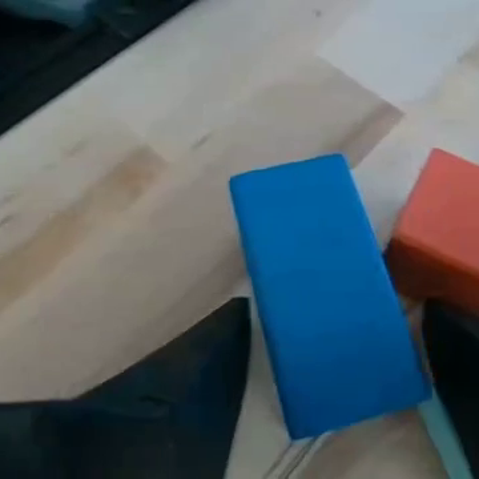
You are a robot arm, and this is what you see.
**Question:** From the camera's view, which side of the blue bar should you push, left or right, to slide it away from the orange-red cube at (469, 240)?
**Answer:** right

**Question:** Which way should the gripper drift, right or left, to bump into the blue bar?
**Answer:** right

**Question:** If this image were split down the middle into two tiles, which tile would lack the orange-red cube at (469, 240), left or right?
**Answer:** left

